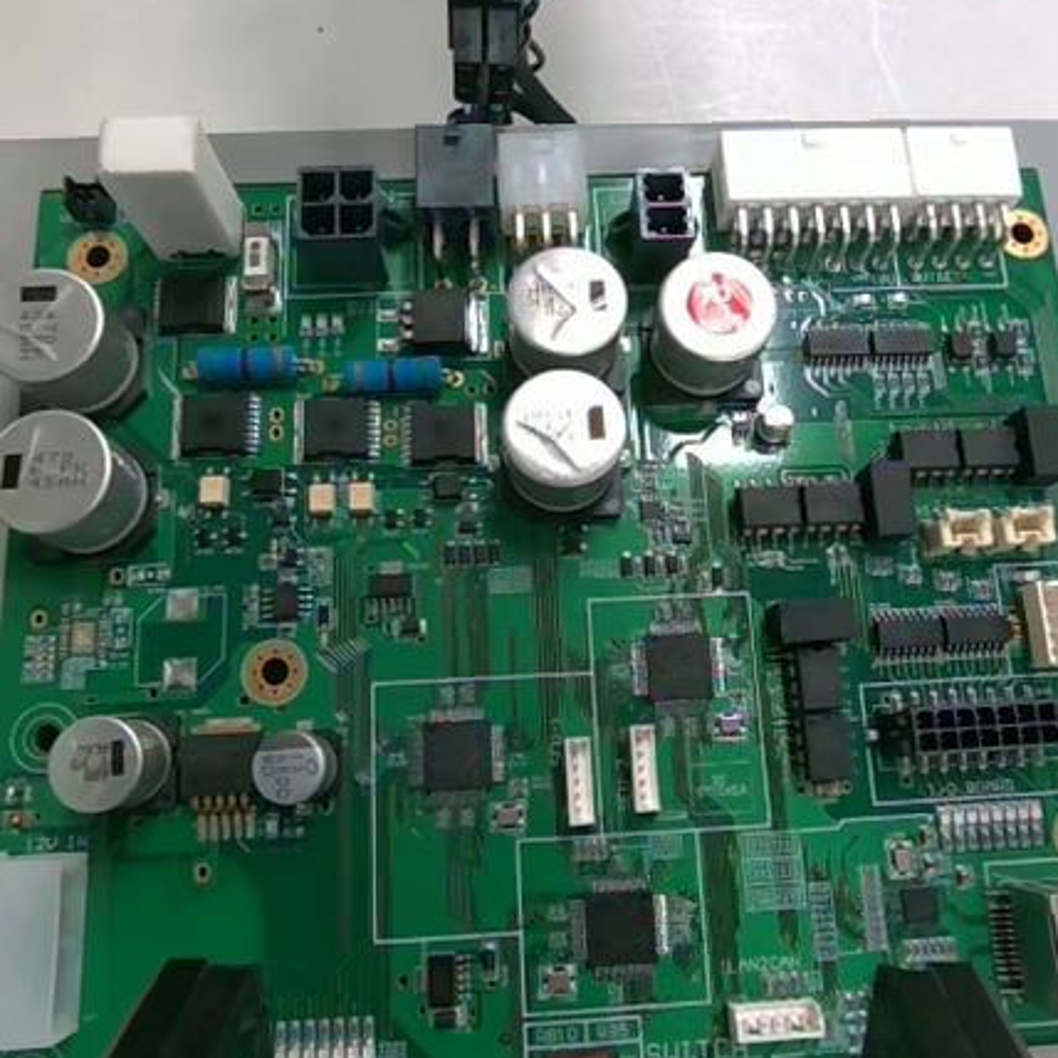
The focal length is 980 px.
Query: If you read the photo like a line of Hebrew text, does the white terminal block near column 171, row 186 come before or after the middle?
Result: after
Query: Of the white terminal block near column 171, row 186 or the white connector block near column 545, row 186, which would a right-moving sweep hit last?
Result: the white connector block
